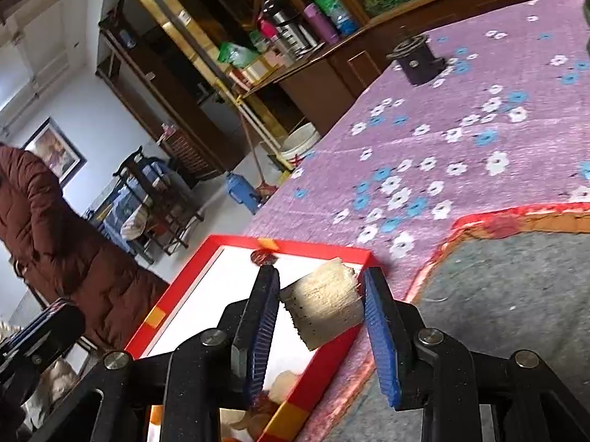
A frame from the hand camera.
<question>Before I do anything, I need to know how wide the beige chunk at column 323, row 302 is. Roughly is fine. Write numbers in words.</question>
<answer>twenty-eight millimetres</answer>
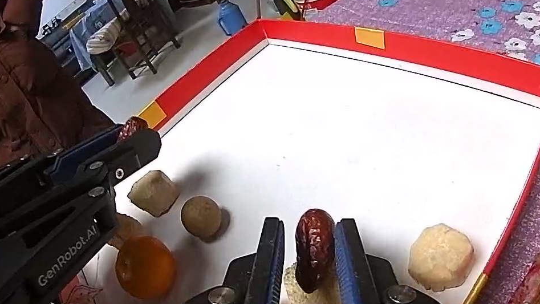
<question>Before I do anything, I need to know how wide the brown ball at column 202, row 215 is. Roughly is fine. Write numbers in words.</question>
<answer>twenty-three millimetres</answer>
